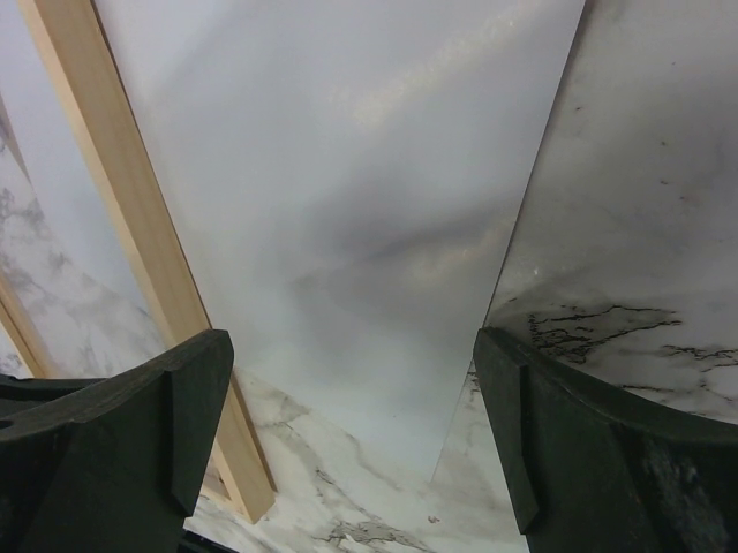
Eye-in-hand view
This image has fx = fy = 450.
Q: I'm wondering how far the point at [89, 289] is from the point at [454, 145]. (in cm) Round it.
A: ~30 centimetres.
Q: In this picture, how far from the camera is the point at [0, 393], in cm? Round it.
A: ~19 centimetres.
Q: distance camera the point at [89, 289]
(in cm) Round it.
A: ~32 centimetres.
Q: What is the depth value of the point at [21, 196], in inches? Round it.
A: ~12 inches.
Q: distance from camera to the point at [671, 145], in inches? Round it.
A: ~4 inches.
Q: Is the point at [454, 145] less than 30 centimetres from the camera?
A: Yes.
